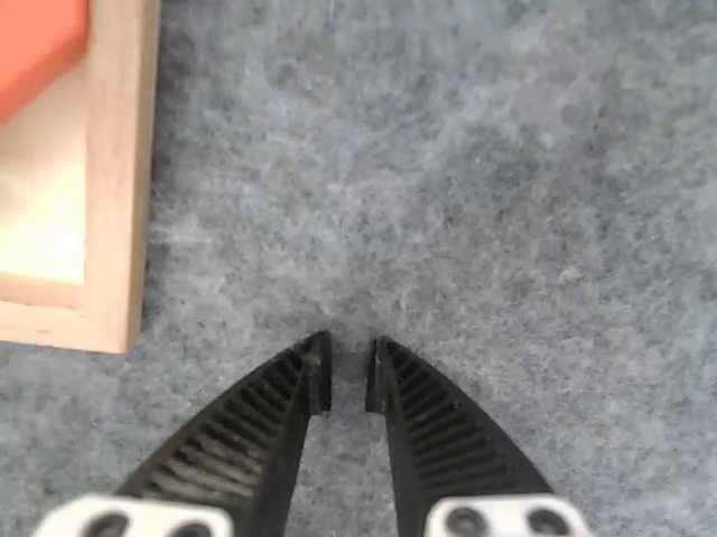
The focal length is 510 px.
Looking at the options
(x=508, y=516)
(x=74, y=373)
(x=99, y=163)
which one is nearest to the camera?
(x=508, y=516)

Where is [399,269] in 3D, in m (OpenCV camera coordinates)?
(0.011, 0.002, 0.114)

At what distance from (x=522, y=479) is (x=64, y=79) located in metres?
0.109

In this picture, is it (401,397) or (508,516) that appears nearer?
(508,516)

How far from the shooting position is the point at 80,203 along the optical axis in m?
0.105

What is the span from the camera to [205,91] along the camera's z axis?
103 millimetres

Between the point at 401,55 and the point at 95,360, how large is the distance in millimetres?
95

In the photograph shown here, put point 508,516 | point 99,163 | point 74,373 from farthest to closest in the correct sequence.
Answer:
1. point 74,373
2. point 99,163
3. point 508,516

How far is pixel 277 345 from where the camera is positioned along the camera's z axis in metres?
0.118

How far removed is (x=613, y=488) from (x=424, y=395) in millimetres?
71

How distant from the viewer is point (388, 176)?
108 millimetres

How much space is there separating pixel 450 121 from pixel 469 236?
2.5cm

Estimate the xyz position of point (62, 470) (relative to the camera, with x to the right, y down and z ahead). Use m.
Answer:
(-0.071, 0.051, 0.124)

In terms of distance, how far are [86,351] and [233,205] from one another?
48 mm

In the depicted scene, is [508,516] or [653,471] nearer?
[508,516]

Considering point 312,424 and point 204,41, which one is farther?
point 312,424

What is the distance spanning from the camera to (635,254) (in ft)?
0.383

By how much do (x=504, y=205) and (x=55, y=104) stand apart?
0.306 ft

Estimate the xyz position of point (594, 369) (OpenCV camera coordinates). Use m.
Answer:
(0.059, 0.026, 0.125)

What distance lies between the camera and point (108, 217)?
0.099 meters

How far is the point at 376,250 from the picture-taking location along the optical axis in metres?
0.113

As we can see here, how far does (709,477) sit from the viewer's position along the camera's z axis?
0.444 ft

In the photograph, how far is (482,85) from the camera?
104 mm
